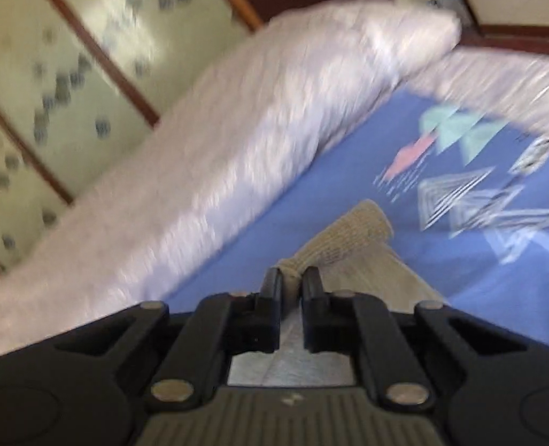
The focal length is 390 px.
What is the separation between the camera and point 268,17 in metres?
1.930

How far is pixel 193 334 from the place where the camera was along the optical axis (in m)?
0.079

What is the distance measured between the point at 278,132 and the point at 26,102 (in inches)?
67.43

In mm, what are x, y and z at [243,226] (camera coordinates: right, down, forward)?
(-50, 6, 650)

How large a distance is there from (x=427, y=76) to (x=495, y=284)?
444 mm

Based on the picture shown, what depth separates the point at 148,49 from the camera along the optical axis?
5.718 ft

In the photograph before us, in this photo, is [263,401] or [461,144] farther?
[461,144]

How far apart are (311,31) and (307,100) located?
0.532 feet

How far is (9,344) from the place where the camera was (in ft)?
2.722

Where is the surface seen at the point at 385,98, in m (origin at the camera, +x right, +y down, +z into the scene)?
(0.191, -0.213, 0.649)

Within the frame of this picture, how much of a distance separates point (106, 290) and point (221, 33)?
5.050ft

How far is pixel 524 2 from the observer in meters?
1.189

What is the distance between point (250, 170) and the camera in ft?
2.070

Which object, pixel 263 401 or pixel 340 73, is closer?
pixel 263 401

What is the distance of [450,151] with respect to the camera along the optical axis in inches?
17.40

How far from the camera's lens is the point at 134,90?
1806 millimetres

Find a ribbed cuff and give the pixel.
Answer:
(365, 226)

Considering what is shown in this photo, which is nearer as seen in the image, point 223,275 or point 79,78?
point 223,275
